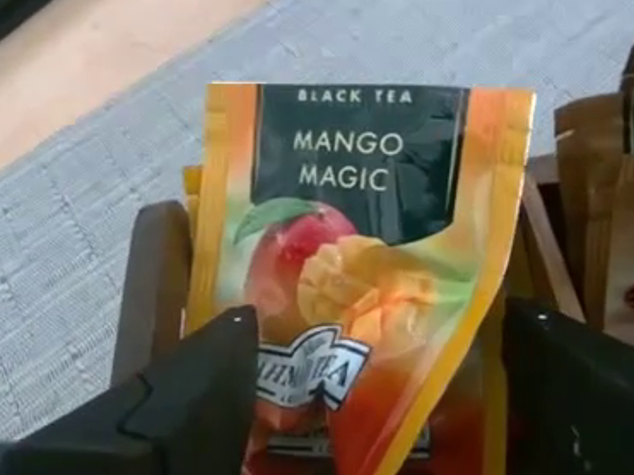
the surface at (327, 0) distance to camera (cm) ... 24.6
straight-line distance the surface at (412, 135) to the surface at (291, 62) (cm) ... 14.2
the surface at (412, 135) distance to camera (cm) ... 10.1
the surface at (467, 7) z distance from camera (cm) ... 22.5
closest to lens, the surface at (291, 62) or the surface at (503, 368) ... surface at (503, 368)
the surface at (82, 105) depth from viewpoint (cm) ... 24.1
